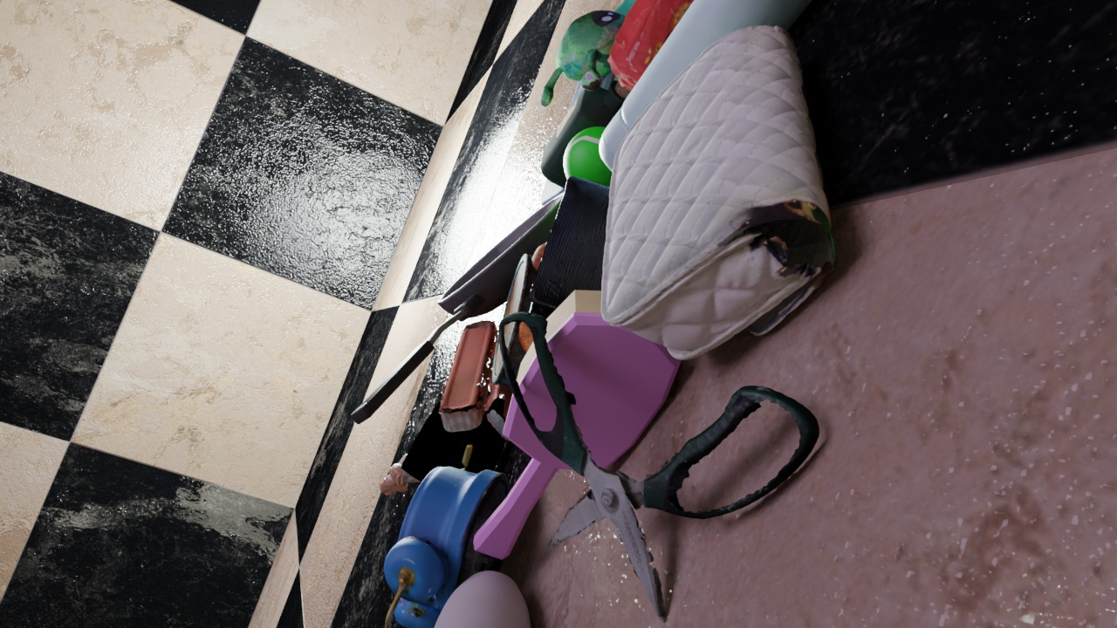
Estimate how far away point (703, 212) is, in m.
0.445
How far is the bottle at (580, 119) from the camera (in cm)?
79.7
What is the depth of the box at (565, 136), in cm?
92.4
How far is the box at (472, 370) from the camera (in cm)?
76.0
